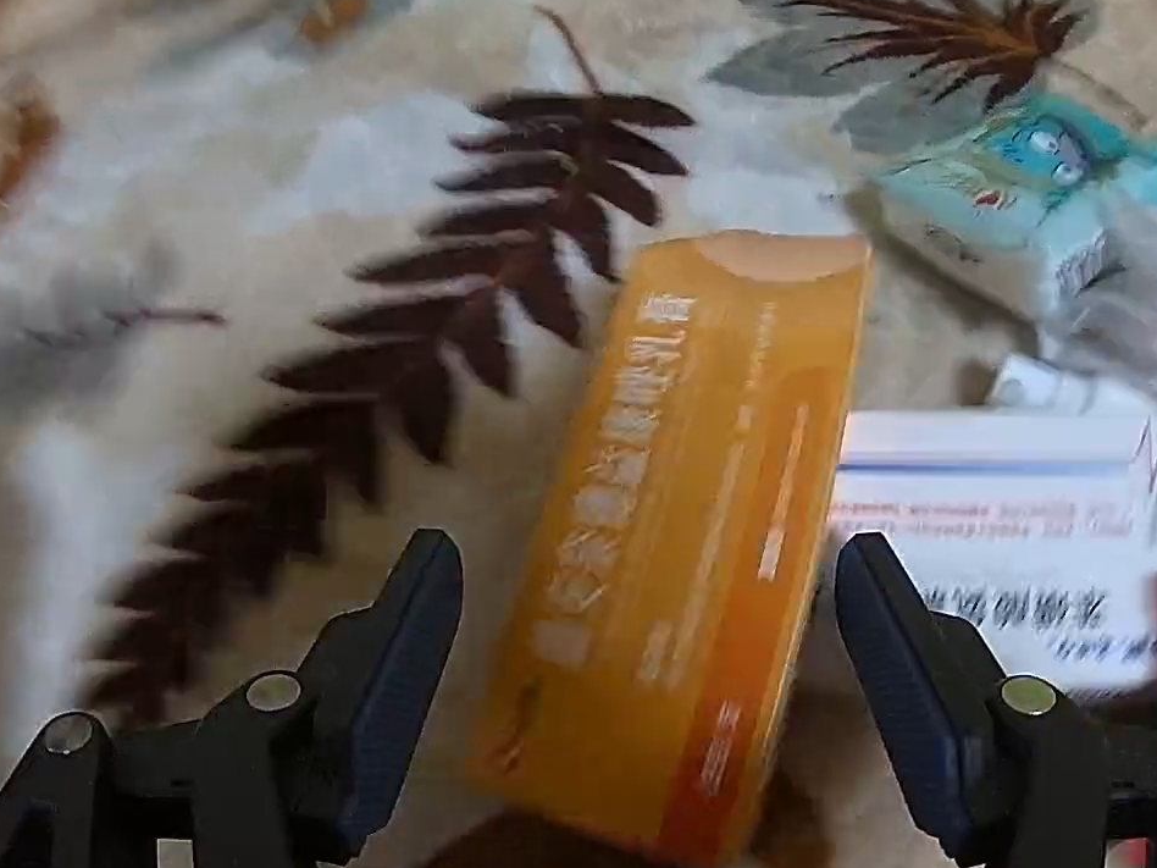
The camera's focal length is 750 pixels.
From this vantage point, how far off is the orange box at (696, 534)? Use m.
0.110

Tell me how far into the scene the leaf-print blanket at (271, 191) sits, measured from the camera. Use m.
0.186

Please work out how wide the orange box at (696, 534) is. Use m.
0.044

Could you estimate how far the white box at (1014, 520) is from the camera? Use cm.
11.5

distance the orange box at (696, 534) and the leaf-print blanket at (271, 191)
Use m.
0.153

